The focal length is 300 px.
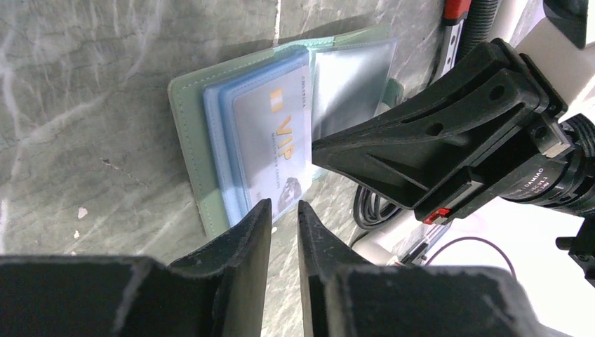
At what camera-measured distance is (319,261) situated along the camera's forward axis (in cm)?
7.6

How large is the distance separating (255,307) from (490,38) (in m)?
0.414

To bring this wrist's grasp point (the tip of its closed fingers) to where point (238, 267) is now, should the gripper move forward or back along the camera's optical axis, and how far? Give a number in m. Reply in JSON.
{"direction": "back", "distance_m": 0.079}

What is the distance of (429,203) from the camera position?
19.3 centimetres

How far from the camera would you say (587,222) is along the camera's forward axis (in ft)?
0.697

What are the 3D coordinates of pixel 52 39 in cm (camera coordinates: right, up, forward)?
(-7.7, 4.1, 9.5)

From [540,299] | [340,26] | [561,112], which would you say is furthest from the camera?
[540,299]

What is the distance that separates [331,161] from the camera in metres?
0.199

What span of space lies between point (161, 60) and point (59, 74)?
0.035 m

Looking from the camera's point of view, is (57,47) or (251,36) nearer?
(57,47)

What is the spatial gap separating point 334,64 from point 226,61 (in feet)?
0.247

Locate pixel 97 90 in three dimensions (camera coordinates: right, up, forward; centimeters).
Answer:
(-7.2, 2.9, 10.9)

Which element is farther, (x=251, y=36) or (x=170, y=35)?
(x=251, y=36)

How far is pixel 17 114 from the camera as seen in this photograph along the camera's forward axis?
9.6 cm

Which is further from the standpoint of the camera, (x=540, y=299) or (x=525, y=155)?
(x=540, y=299)

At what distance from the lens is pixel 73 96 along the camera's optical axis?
0.343 ft

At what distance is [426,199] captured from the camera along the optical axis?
0.196 m

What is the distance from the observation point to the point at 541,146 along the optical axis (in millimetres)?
139

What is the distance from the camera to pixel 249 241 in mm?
91

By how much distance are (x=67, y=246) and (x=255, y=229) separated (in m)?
0.085

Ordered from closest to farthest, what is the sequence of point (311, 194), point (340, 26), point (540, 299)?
point (340, 26), point (311, 194), point (540, 299)

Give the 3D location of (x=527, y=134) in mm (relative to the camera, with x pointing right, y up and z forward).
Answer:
(118, 18, 152)

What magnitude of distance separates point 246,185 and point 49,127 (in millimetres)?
86

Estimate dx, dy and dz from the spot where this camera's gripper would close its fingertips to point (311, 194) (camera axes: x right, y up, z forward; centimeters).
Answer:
(1.8, -0.2, 9.4)

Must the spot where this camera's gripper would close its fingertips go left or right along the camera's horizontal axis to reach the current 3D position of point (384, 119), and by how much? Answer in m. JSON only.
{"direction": "right", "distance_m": 0.060}

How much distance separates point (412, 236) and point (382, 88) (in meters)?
0.396

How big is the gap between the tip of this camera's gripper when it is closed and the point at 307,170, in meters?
0.057
